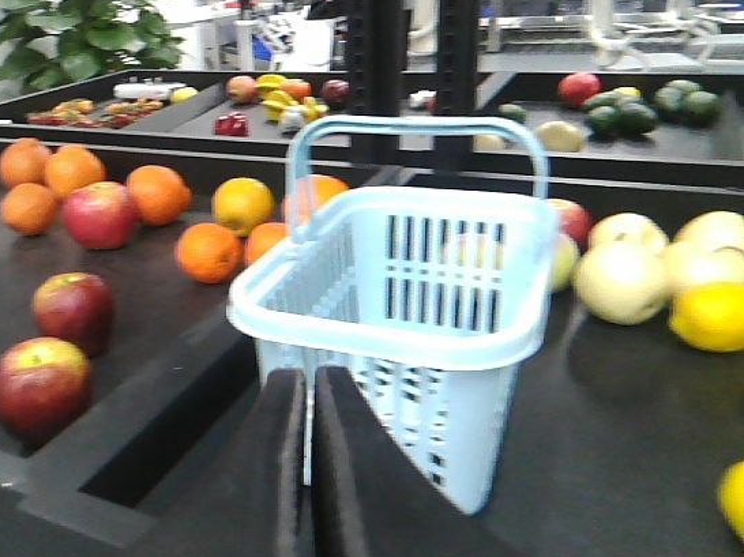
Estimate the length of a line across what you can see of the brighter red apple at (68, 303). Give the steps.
Actual span ≈ 7.9 cm
Edges: (38, 288), (113, 325)
Apparent span = sqrt((113 - 38)^2 + (325 - 288)^2) = 84 px
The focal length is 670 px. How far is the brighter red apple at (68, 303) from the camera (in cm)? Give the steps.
Distance from the camera = focal length * actual span / apparent span = 670 * 7.9 / 84 = 63.0 cm
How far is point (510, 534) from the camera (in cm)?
44.2
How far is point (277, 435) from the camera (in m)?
0.091
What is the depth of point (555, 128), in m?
1.139
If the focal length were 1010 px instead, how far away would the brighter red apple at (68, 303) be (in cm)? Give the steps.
Distance from the camera = focal length * actual span / apparent span = 1010 * 7.9 / 84 = 95.0 cm
